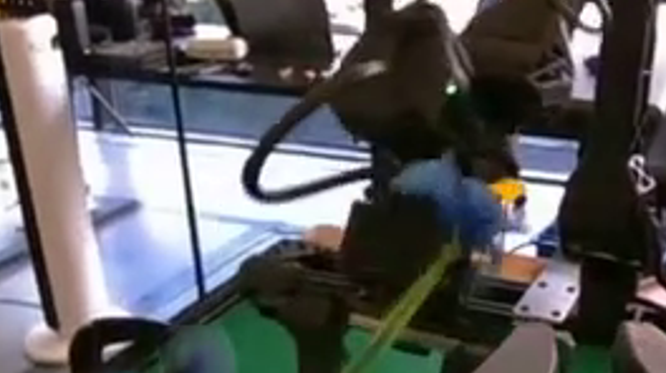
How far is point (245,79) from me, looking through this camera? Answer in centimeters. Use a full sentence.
Along the camera's viewing axis, point (245,79) is 246.2 cm out.

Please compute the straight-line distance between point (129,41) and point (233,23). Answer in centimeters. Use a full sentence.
The vector from point (129,41) to point (233,23) has a length of 33.7 cm.

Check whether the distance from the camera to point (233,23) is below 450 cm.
yes

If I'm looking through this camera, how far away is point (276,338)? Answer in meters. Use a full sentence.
Point (276,338) is at a depth of 0.796 m.

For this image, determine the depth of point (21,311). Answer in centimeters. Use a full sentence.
The estimated depth of point (21,311) from the camera is 308.0 cm.

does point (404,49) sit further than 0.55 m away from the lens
no

